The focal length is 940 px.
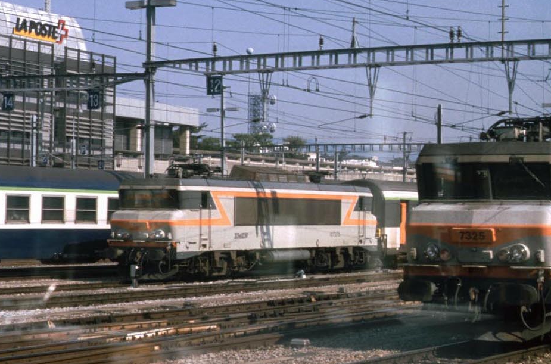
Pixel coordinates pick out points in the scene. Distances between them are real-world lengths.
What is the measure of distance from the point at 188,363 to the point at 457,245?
4371 mm

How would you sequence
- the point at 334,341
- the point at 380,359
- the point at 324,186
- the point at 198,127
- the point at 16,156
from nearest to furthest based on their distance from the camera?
the point at 380,359 < the point at 334,341 < the point at 324,186 < the point at 16,156 < the point at 198,127

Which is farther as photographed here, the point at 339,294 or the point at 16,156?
the point at 16,156

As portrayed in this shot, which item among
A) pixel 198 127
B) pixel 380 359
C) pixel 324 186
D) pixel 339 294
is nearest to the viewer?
pixel 380 359

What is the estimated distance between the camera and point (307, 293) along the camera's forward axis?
25.0m

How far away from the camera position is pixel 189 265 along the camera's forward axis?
28.4m

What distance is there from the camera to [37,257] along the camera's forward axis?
30.5 metres

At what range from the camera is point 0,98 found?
2448 inches

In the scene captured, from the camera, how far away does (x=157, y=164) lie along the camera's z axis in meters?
74.0

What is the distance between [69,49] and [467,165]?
5233cm

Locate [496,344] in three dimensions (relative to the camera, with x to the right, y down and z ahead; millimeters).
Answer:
(3528, 2587, 15016)

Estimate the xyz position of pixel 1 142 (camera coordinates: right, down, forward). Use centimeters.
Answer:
(-1686, -244, 5907)

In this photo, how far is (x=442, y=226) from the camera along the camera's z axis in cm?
1449

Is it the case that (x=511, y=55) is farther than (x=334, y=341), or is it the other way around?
(x=511, y=55)

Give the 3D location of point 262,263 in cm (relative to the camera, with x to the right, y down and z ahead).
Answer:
(-40, 264, 3077)

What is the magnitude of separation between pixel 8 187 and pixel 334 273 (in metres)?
12.0

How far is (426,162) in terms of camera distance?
15216 millimetres

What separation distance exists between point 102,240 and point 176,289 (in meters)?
7.62

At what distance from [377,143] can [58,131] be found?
21603 mm

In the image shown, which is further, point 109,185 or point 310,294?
point 109,185

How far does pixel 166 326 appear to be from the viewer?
17233mm

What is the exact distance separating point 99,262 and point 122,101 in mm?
37801

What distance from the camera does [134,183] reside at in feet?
92.8
